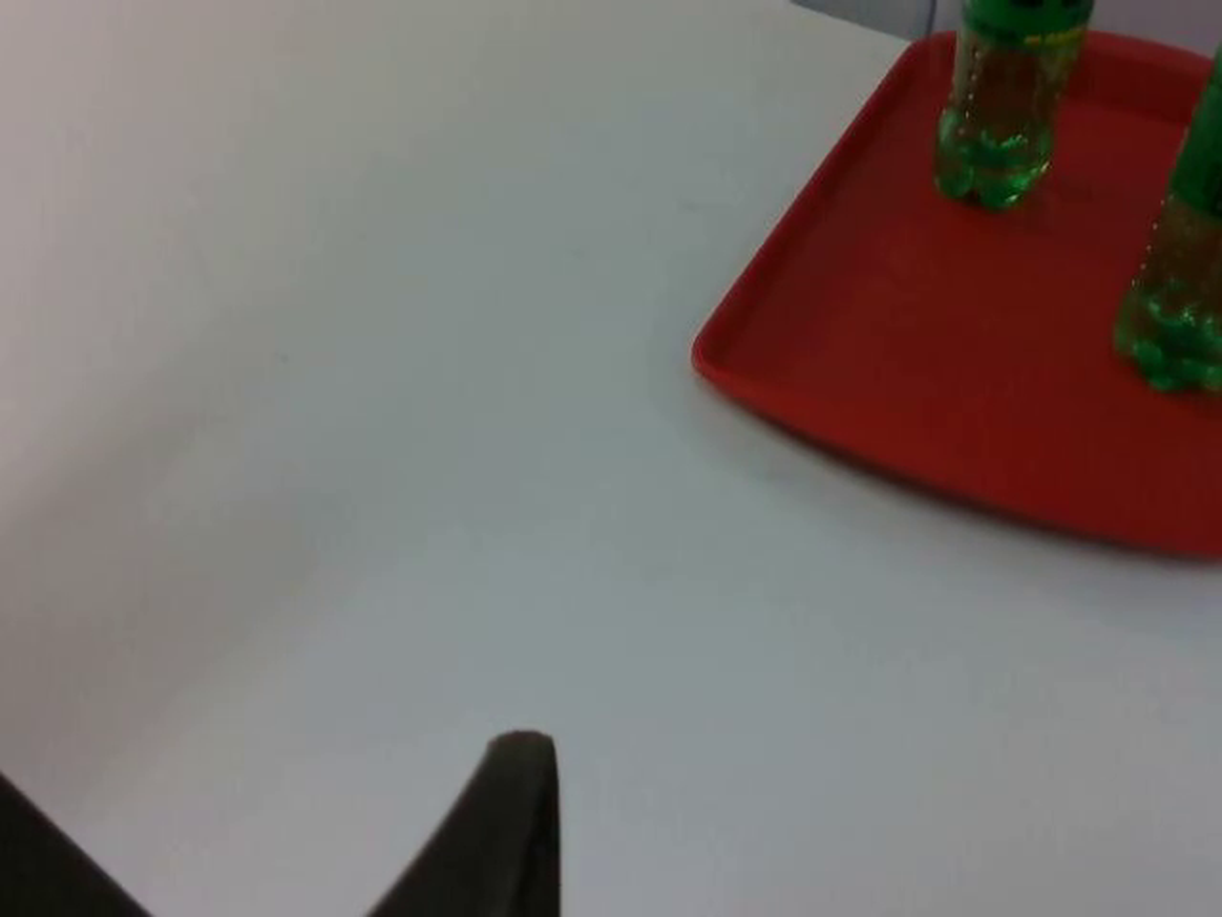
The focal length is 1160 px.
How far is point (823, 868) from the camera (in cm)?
39.9
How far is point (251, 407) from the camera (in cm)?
55.5
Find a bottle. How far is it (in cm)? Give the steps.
Pixel: (1016, 48)
Edges: (954, 85), (1057, 107)
Apparent size = sqrt((1057 - 954)^2 + (107 - 85)^2) = 105 px
Physical size: about 5.2 cm
Distance = focal length * physical size / apparent size = 1160 * 5.2 / 105 = 57.4 cm
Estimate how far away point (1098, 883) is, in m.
0.392
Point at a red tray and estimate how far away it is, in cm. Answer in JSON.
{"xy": [923, 333], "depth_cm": 57.2}
